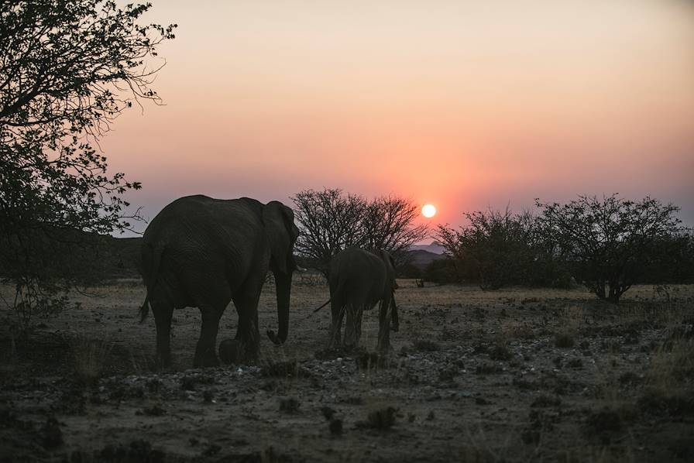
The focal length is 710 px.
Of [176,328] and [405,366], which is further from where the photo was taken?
[176,328]

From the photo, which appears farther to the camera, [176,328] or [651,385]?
[176,328]

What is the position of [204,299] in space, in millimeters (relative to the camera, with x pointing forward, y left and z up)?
(11102, 2215, -1056)

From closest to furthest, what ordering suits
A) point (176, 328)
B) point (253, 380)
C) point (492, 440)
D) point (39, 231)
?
point (492, 440)
point (253, 380)
point (39, 231)
point (176, 328)

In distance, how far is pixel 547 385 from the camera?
8.77m

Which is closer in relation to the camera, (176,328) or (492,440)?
(492,440)

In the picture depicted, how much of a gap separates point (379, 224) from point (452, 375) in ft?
120

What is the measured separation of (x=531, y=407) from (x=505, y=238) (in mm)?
41933

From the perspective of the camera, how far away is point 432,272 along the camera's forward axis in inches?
2151

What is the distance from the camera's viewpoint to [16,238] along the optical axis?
46.9 feet

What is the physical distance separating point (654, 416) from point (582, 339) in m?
6.68

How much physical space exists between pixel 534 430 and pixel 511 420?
49cm

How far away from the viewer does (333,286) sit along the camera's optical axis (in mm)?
14609

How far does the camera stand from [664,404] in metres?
7.22

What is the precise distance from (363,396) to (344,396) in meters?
0.28

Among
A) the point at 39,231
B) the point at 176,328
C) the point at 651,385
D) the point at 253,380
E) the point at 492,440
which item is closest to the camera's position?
the point at 492,440

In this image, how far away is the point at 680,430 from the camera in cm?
657

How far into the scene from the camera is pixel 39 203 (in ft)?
39.4

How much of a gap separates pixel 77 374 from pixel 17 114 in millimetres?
5338

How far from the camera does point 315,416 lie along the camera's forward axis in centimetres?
743

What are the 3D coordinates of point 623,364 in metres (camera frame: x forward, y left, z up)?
(10.20, -3.95, -1.90)

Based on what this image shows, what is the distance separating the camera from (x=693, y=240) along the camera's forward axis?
1154 inches

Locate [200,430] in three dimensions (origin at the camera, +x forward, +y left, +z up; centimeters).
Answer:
(684, 140, -191)
